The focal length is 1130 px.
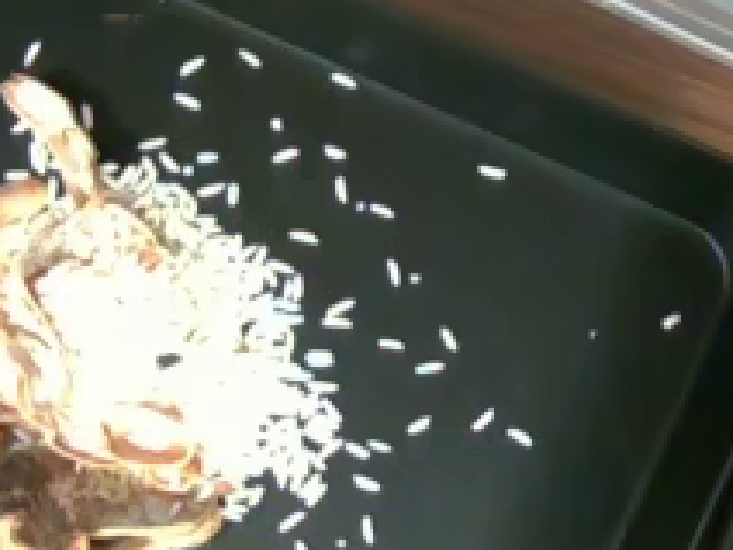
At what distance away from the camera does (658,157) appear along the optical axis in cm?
25.8

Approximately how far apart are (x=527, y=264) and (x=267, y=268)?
0.07m

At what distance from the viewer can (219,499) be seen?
288 mm

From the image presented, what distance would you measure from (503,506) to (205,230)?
0.10 metres

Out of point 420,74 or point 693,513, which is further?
point 420,74

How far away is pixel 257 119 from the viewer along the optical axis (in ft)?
0.98

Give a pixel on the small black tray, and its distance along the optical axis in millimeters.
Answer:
[606,375], 278 millimeters

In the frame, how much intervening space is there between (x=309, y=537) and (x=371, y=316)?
0.188ft

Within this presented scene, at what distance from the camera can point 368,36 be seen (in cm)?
28.0

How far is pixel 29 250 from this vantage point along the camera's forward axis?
0.975 feet

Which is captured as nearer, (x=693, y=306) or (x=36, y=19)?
(x=693, y=306)

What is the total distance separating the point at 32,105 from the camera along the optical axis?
0.30 m

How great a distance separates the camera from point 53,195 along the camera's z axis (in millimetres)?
301

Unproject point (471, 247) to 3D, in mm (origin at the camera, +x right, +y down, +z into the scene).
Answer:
(28, -7, 286)

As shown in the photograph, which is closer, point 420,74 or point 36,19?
point 420,74

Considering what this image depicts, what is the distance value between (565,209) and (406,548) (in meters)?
0.09

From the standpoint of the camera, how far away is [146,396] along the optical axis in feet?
0.94

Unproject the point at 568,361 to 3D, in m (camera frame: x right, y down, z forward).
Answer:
(0.051, 0.022, 0.280)
